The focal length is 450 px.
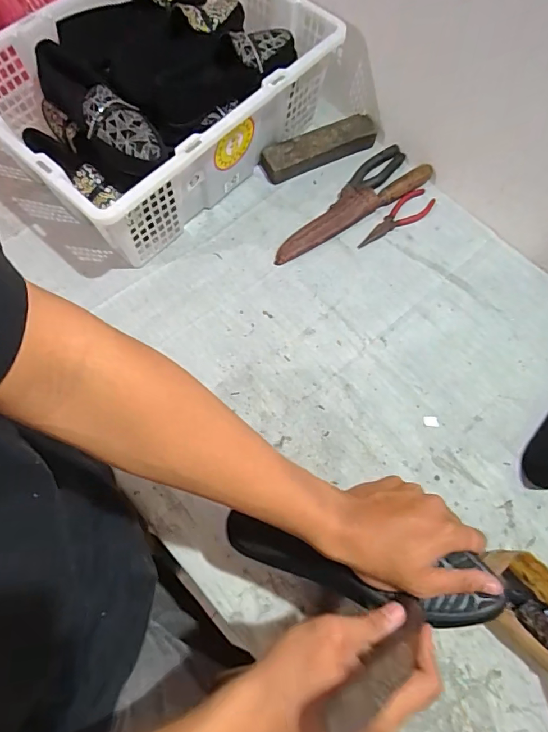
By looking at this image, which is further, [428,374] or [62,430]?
[428,374]

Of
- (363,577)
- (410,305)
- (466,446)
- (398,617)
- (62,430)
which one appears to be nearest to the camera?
(62,430)

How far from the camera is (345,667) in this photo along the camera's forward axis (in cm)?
29.1

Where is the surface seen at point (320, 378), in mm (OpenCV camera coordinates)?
(65, 17, 636)

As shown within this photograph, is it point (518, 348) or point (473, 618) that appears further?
point (518, 348)

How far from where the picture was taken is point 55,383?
0.838 feet

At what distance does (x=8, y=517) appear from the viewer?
0.298 meters

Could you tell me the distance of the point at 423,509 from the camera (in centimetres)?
37.3

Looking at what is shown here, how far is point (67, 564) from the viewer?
361mm

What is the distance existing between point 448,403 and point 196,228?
466 millimetres

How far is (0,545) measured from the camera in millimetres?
294

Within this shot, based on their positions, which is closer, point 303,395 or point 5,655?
point 5,655

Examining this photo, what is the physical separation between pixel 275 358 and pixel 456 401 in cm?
25.9

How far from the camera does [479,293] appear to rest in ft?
2.228

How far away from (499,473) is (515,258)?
0.331 m

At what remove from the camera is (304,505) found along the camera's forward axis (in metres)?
0.343

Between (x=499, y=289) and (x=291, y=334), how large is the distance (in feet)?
1.055

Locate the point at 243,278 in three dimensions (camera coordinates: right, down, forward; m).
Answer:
(-0.046, -0.134, 0.691)

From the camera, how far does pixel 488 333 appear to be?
661mm

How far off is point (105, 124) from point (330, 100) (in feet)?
1.311

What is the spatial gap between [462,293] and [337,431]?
288mm

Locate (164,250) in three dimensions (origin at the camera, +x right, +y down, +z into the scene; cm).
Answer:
(-16.9, -17.9, 69.9)

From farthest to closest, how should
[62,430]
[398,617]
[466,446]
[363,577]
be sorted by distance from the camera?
[466,446] > [363,577] > [398,617] > [62,430]
